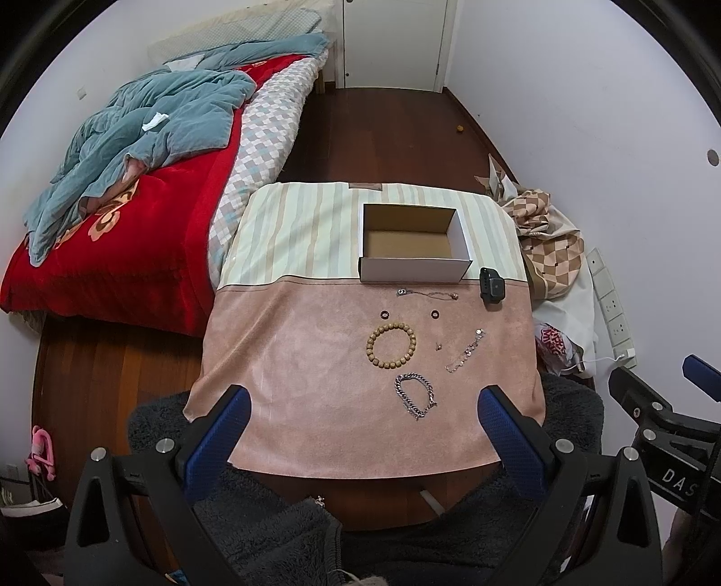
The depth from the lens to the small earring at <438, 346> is 0.429 meters.
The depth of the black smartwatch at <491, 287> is 0.432 meters.
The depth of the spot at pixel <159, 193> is 0.519 meters.
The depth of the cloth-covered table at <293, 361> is 0.418 meters.
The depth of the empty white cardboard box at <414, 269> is 0.447 meters.
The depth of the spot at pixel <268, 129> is 0.700 meters.
